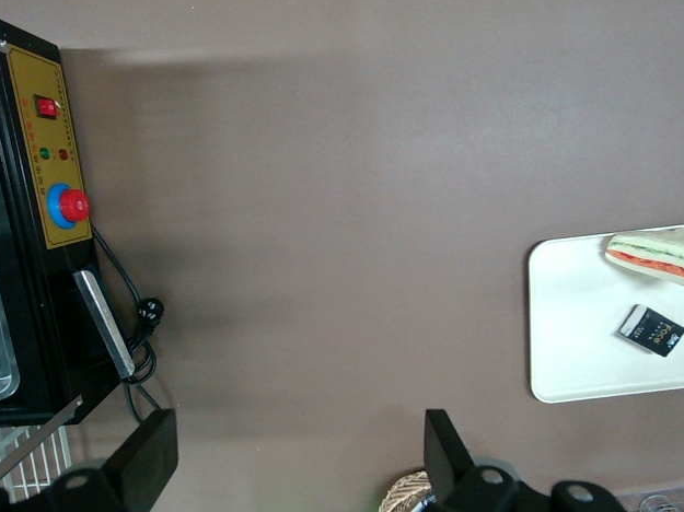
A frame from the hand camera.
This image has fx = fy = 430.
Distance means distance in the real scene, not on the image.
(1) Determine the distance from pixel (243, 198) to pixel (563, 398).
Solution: 56.0 cm
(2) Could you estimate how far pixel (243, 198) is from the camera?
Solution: 57.9 cm
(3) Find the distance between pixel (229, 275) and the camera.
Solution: 59.9 cm
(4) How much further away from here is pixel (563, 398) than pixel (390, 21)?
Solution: 9.4 cm
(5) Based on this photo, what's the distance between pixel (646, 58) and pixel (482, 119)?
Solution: 22.7 cm
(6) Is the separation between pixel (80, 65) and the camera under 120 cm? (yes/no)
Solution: yes
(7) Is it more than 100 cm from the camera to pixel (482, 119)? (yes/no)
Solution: no
